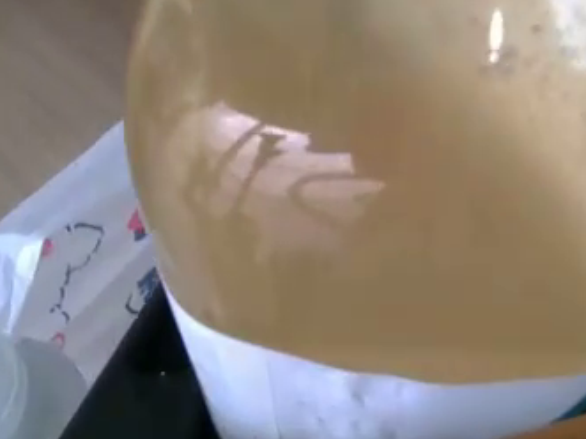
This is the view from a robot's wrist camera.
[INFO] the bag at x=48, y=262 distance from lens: 0.237 metres
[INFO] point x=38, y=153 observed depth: 0.404 metres
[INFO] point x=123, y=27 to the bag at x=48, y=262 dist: 0.295 metres
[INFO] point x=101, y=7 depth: 0.492 metres
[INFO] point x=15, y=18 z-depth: 0.492 metres
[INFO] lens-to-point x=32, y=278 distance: 0.232 metres
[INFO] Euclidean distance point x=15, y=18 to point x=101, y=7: 0.069 metres
